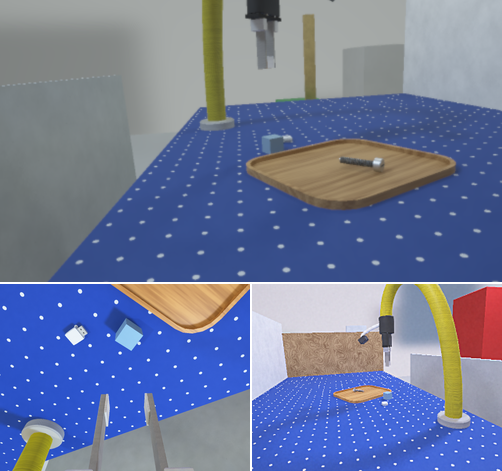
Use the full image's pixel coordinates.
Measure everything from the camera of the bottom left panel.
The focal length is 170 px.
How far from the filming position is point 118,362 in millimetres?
288

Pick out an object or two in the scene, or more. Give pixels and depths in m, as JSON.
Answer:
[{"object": "plug", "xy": [76, 334], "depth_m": 0.249}, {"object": "block", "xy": [128, 334], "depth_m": 0.230}]

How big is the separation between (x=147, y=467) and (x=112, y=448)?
0.205 m

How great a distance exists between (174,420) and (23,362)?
1.993ft

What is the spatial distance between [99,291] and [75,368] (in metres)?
0.134

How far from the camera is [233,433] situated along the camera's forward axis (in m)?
0.556

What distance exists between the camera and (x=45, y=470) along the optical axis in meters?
0.884

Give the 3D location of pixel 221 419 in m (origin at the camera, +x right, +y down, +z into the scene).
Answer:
(0.353, 0.152, 0.613)

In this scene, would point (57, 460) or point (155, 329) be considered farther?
point (57, 460)

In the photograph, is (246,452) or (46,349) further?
(246,452)

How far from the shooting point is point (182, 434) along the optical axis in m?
0.647

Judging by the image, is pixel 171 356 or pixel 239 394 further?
pixel 239 394

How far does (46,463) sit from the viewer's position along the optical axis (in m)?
1.991

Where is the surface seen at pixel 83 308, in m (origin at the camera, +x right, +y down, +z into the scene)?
(-0.059, -0.097, 0.237)

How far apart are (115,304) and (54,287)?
0.082m

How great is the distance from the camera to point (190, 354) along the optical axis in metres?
0.279

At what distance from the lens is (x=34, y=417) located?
0.368m

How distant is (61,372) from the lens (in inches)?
11.77
